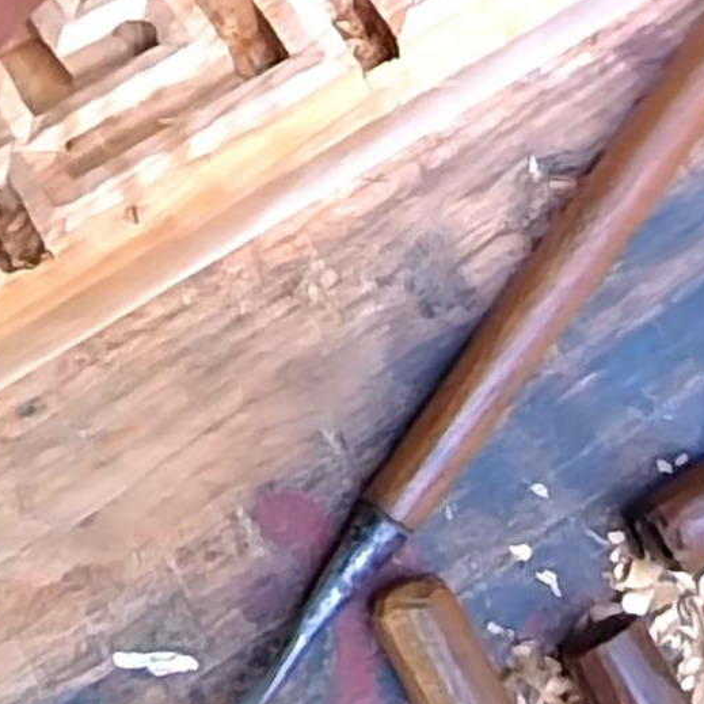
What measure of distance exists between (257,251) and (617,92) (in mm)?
92

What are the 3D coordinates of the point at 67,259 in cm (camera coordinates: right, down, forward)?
(-5.6, -1.8, 20.5)

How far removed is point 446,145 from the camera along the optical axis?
23.3 centimetres

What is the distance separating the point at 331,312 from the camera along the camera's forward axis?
227 millimetres

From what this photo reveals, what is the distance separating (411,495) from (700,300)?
80 millimetres

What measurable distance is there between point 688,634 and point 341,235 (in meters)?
0.113

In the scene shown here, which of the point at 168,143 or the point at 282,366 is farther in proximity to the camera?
the point at 282,366

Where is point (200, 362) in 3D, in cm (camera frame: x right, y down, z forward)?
(-3.3, 0.2, 22.5)

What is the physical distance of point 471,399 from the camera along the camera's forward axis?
210mm

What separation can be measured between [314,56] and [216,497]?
0.306 ft

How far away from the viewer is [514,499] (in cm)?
21.8

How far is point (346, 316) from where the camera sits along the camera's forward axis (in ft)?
0.743

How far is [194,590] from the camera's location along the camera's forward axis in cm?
21.6

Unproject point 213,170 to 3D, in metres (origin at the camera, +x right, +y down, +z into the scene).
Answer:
(-0.028, -0.037, 0.208)

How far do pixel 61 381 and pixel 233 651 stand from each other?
6.7 centimetres

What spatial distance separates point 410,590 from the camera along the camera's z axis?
20.2 centimetres

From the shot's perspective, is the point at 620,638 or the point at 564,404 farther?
the point at 564,404

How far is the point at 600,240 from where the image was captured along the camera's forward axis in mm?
214

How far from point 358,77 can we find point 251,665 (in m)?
0.122

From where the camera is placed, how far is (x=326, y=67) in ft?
0.678

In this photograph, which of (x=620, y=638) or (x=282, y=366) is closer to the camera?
(x=620, y=638)
